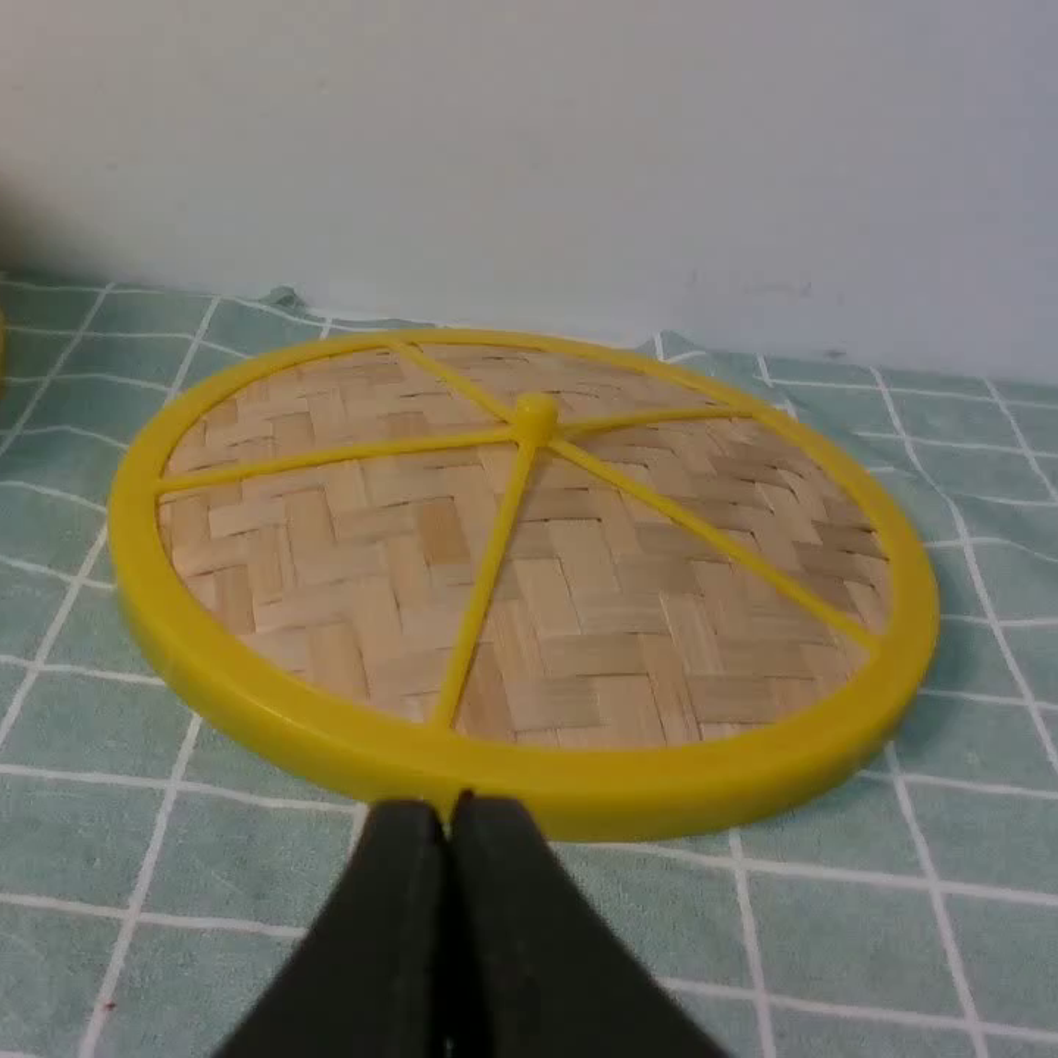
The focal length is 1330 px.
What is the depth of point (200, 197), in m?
0.558
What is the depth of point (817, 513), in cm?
42.5
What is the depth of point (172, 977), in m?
0.291
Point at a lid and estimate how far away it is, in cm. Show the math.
Location: (523, 588)
Endpoints: (109, 498), (929, 663)
Size in pixels = sqrt((929 - 109)^2 + (663 - 498)^2) = 836 px
Physical size ≈ 24.7 cm
Depth = focal length * physical size / size in pixels = 1330 * 24.7 / 836 = 39.3 cm
